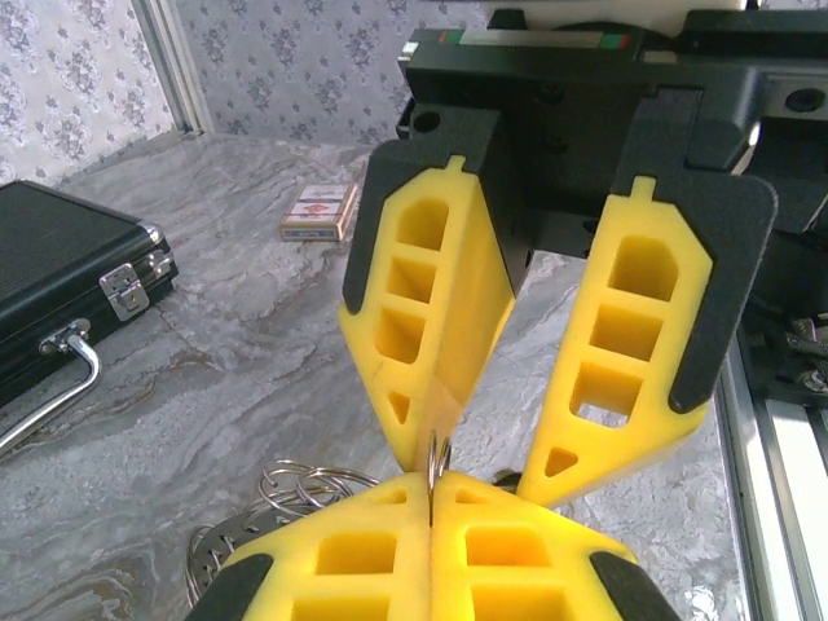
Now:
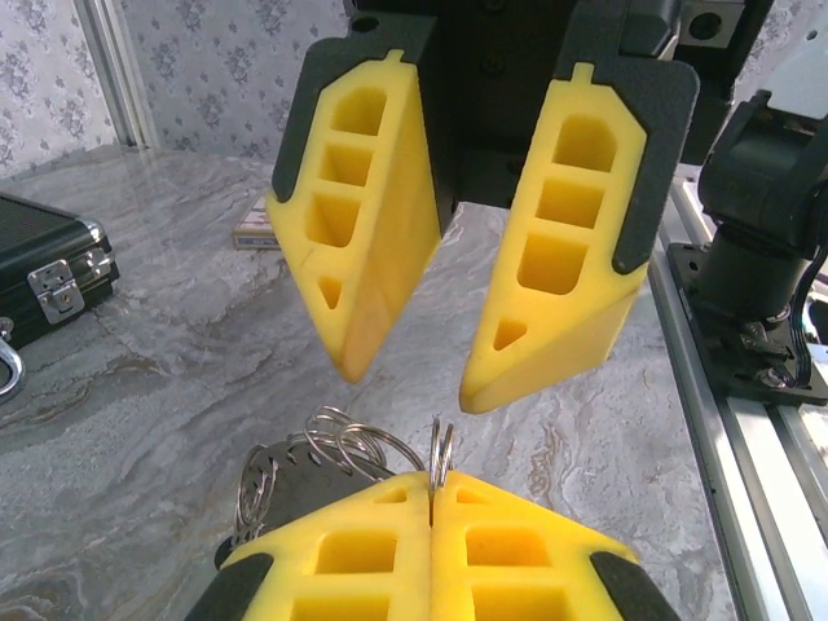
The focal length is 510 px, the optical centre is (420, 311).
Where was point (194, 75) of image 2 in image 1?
[243, 59]
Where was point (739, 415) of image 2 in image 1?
[776, 418]
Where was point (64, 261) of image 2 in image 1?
[129, 265]
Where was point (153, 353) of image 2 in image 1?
[209, 348]
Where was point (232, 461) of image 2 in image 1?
[278, 454]
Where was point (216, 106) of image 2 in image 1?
[264, 89]
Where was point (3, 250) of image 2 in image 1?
[77, 257]
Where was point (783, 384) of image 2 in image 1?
[826, 388]
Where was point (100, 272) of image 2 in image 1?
[161, 271]
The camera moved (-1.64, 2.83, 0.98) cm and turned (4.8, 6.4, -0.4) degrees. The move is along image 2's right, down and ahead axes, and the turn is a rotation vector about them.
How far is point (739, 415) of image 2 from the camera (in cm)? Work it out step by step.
Match in image 1: (776, 418)
Lens distortion: small
Corrected for the turn = (776, 418) rotated by (-4.8, -6.4, 0.4) degrees = (702, 457)
Shift in y = 457 - 415 = 42 px
Pixels from centre = 457 - 311 = 146 px
Depth = (focal length * move down - pixels from centre * move ahead) / shift = (510 * 2.83 - 146 * 0.98) / 42 = (1443.3 - 143.08) / 42 = 1300.22 / 42 = 31.0 cm
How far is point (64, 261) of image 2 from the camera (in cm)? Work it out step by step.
Match in image 1: (129, 265)
Lens distortion: small
Corrected for the turn = (129, 265) rotated by (-4.8, -6.4, 0.4) degrees = (50, 304)
Shift in y = 304 - 261 = 43 px
Pixels from centre = 304 - 311 = -7 px
Depth = (focal length * move down - pixels from centre * move ahead) / shift = (510 * 2.83 - (-7) * 0.98) / 43 = (1443.3 - (-6.86)) / 43 = 1450.16 / 43 = 33.7 cm
